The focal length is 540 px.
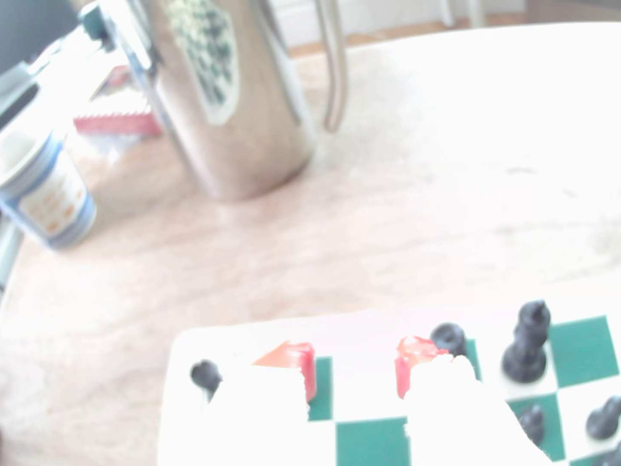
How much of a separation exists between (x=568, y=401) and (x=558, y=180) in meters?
0.149

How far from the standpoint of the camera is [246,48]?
29.3 centimetres

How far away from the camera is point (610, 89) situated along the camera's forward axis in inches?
13.85

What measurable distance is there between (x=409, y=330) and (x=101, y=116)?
0.330m

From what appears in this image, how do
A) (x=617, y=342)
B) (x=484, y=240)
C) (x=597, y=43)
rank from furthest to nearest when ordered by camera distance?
(x=597, y=43), (x=484, y=240), (x=617, y=342)

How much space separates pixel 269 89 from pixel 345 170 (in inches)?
3.12

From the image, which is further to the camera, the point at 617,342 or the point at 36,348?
the point at 36,348

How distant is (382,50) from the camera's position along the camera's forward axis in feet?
1.469

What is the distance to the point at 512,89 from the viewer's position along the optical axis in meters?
0.375

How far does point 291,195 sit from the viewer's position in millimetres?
358

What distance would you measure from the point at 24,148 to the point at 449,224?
32.6cm

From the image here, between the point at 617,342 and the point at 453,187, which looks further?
the point at 453,187

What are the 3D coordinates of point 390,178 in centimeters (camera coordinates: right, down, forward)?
(5.2, -3.6, 34.5)

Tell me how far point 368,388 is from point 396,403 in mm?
17

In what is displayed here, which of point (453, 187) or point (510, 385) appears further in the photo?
point (453, 187)

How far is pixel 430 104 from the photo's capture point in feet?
1.265

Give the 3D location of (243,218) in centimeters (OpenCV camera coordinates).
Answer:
(-4.5, -1.0, 35.6)

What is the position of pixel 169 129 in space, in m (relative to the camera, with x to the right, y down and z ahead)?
(-0.093, -0.068, 0.331)

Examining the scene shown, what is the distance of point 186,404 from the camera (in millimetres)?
277

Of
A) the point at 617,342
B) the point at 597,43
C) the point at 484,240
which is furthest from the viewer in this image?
the point at 597,43

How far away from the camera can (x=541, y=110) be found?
0.354 metres

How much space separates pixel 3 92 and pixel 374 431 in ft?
2.567

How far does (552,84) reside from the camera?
1.211ft
